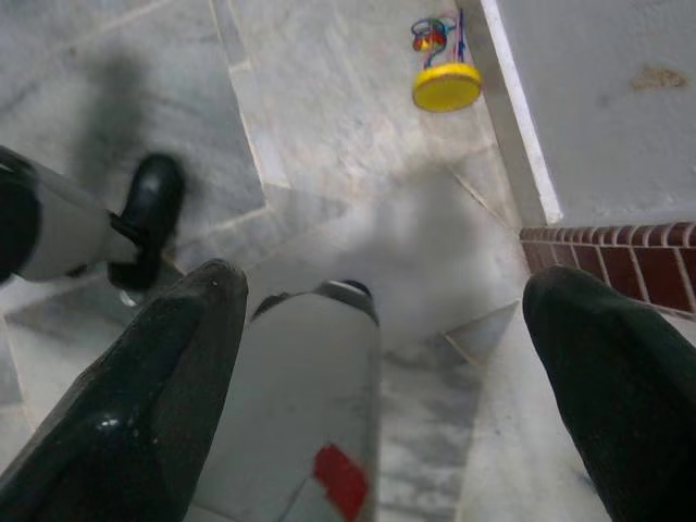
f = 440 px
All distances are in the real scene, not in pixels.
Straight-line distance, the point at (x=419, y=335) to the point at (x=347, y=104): 13 inches.
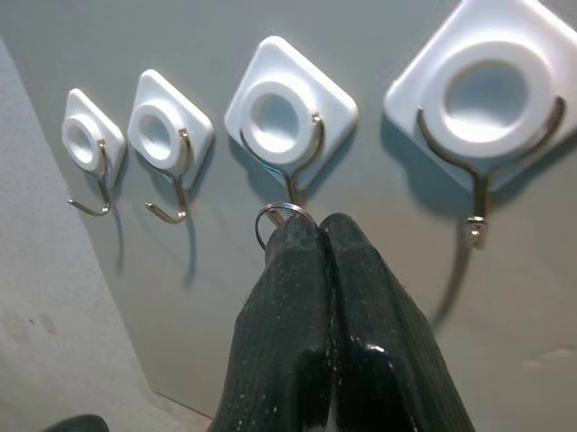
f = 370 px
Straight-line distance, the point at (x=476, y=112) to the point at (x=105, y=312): 12 inches.
